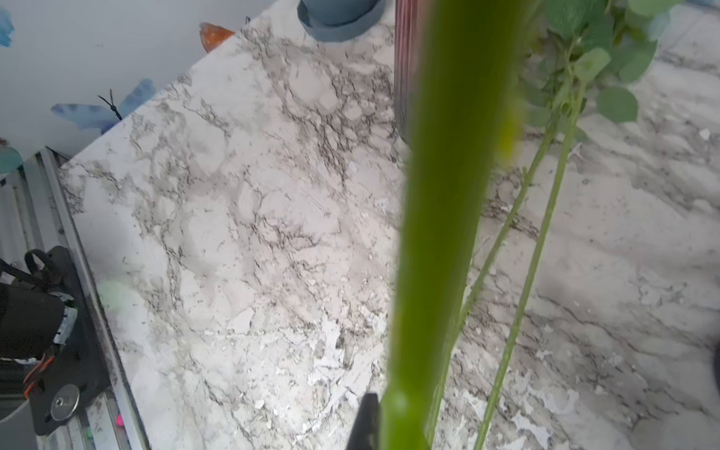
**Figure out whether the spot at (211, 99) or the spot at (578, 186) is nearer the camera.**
spot at (578, 186)

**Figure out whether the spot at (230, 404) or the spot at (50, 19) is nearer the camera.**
spot at (230, 404)

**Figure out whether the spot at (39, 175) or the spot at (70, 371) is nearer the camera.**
spot at (70, 371)

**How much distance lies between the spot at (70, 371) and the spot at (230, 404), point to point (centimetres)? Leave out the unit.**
17.8

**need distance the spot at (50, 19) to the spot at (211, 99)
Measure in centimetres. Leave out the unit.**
21.7

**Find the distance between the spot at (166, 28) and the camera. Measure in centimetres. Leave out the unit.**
53.0

